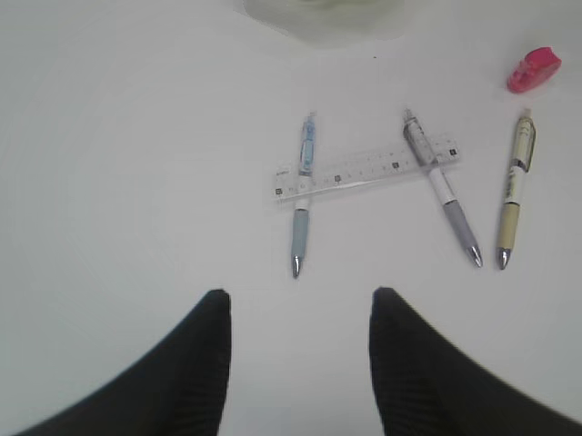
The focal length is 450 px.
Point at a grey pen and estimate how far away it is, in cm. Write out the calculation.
Pixel: (415, 136)
Edge pixels: (404, 116), (482, 264)
Apparent span = √((482 - 404)² + (264 - 116)²) = 167 px
True span ≈ 14.3 cm
Depth = focal length × true span / apparent span = 450 × 14.3 / 167 = 38.5 cm
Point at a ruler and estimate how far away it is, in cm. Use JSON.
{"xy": [368, 167], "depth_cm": 37.4}
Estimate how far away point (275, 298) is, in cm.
34.7
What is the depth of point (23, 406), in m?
0.325
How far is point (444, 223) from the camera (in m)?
0.365
